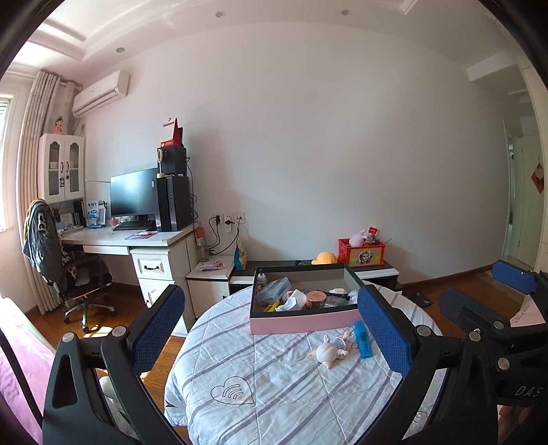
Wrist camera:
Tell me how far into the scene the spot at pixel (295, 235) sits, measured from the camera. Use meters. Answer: The spot at pixel (295, 235) sits about 1.6m away.
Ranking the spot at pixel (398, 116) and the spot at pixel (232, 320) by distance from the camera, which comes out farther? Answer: The spot at pixel (398, 116) is further.
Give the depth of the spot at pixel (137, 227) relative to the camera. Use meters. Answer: The depth is 1.4m.
